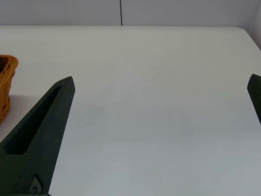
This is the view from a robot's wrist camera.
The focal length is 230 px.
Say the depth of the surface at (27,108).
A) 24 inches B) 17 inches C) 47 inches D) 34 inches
B
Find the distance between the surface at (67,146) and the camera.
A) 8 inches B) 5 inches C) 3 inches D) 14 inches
D
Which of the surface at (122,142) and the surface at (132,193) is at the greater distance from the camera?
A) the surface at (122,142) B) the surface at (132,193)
A
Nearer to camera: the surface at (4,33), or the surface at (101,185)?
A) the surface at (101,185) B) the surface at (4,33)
A
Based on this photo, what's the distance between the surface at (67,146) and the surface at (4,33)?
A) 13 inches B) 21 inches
B
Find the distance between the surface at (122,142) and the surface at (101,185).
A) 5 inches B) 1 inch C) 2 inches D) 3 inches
D
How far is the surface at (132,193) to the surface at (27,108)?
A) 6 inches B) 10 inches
B
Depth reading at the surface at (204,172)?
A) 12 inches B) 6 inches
A
